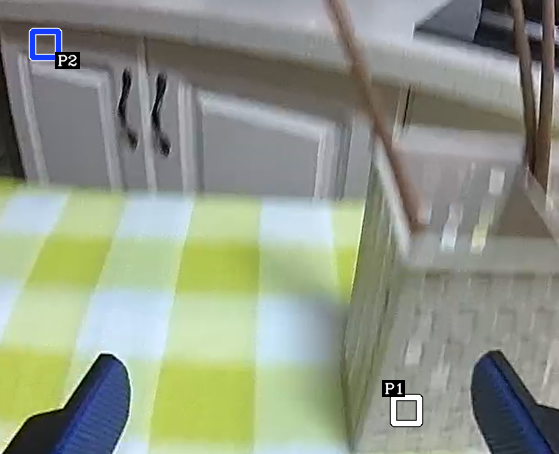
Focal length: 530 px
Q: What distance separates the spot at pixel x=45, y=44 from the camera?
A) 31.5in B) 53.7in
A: A
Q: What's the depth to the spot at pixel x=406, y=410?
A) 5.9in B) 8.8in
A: B
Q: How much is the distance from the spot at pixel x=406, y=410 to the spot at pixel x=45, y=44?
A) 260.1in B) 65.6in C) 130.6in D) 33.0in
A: D
